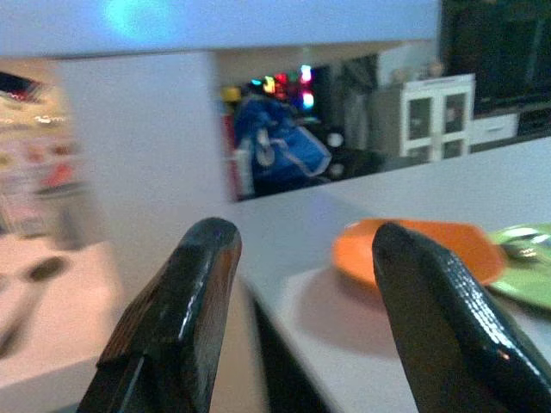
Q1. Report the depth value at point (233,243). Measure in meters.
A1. about 0.094 m

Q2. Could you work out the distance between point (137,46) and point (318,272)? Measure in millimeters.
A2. about 358 mm

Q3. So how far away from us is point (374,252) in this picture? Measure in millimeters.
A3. about 105 mm

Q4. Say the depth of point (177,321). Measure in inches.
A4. about 2.4 in

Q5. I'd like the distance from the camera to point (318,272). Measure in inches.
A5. about 19.0 in

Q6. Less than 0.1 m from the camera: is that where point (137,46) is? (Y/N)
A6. N

